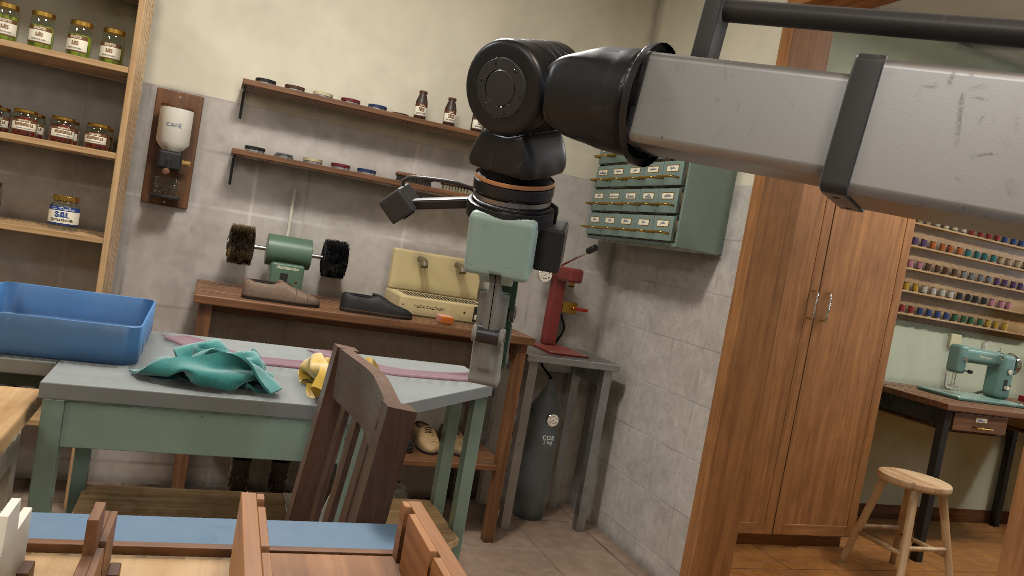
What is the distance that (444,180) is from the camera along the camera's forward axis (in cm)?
62.8

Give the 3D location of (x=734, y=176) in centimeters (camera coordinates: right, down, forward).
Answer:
(79.8, -40.0, 282.7)

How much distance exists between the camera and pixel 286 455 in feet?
4.316

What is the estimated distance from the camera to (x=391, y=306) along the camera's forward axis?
9.126ft

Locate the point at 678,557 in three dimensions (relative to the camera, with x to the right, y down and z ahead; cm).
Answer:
(59.7, 96.6, 282.4)

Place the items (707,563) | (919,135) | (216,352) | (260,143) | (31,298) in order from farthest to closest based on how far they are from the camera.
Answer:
(260,143), (707,563), (31,298), (216,352), (919,135)

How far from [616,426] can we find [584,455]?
0.303 metres

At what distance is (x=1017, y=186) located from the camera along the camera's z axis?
396 millimetres

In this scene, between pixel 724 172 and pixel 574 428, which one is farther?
pixel 574 428

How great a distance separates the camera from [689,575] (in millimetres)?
2730

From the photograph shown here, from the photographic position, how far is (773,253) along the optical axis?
2707mm

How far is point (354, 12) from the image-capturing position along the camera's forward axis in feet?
10.083

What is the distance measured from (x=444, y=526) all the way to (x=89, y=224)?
185.3cm

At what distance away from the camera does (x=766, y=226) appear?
8.807 ft

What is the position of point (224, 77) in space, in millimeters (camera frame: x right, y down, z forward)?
(-1070, -783, 2933)

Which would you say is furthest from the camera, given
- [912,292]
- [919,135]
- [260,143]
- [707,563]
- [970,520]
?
[970,520]

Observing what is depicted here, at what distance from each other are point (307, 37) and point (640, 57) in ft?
9.122

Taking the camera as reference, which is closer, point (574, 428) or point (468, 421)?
point (468, 421)

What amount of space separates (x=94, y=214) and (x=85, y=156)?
206 mm

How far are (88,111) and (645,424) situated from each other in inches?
93.34

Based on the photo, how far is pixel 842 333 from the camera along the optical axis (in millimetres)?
3513

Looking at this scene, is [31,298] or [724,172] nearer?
[31,298]

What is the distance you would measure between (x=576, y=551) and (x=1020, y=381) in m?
3.198
